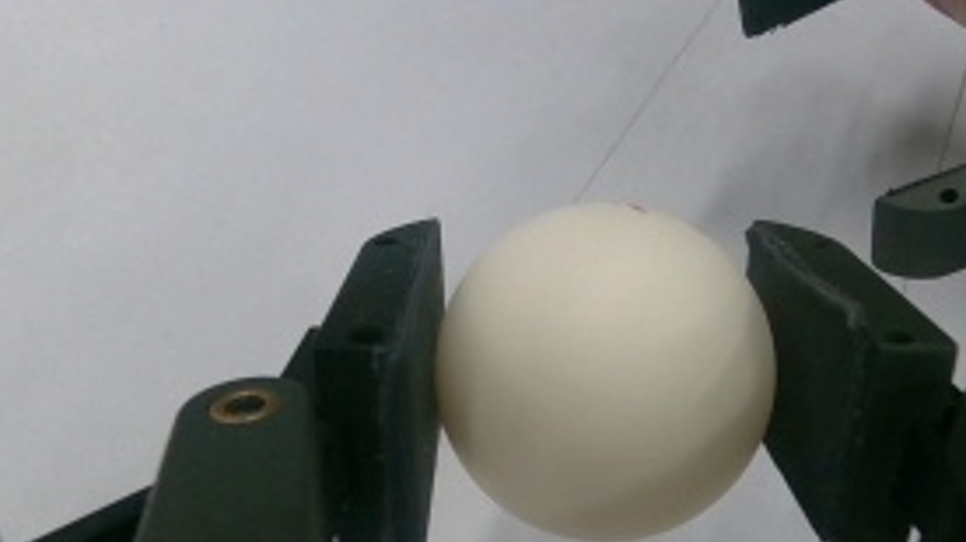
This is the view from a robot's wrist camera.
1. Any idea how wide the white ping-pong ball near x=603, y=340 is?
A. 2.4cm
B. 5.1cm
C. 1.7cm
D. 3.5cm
D
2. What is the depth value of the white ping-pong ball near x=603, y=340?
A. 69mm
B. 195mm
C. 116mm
A
